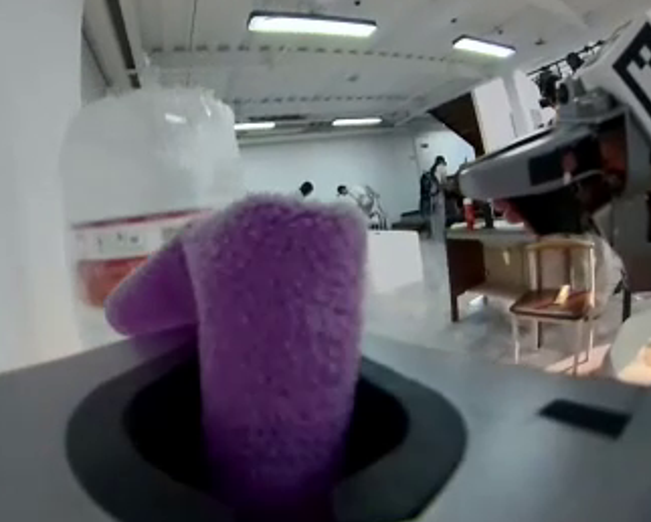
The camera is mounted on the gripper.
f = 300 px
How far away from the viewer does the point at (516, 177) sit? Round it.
21 centimeters

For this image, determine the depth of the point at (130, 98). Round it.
27 centimeters

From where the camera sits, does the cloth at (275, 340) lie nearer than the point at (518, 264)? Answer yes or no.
Yes

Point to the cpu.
I can't see the cpu here.

